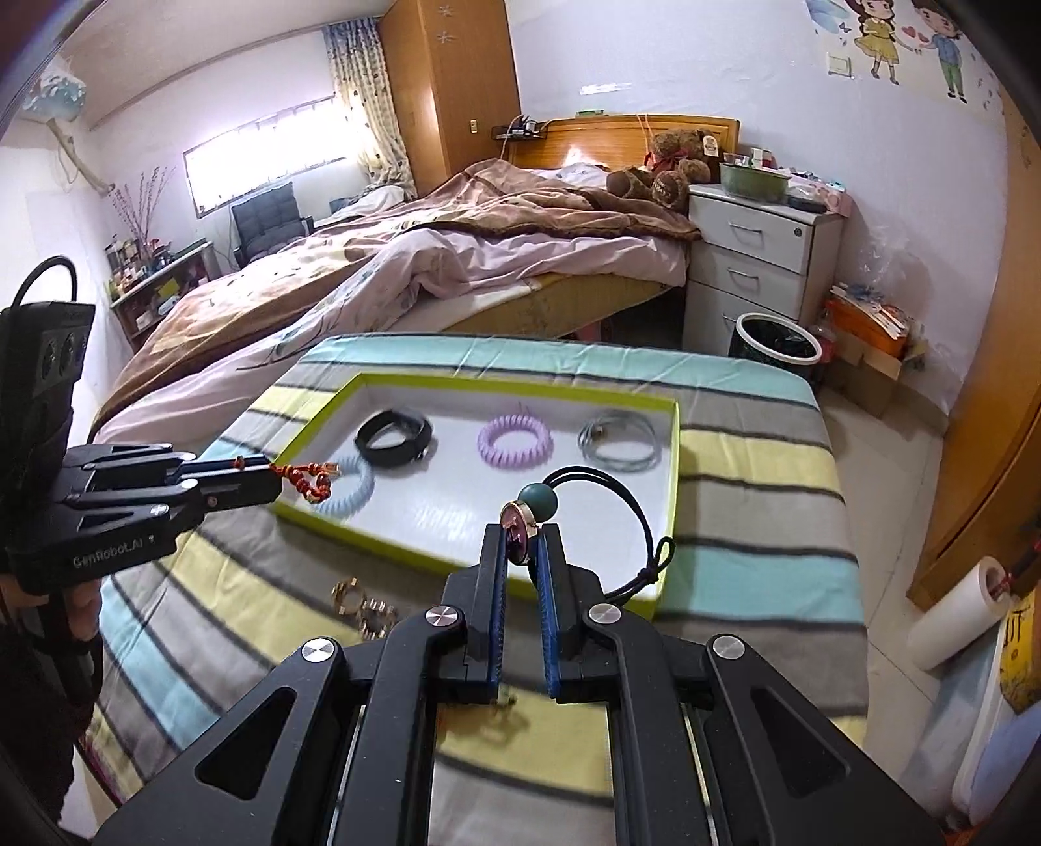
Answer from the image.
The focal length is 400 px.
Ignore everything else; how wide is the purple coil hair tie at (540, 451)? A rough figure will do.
about 2 inches

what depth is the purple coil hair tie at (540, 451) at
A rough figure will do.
about 11 inches

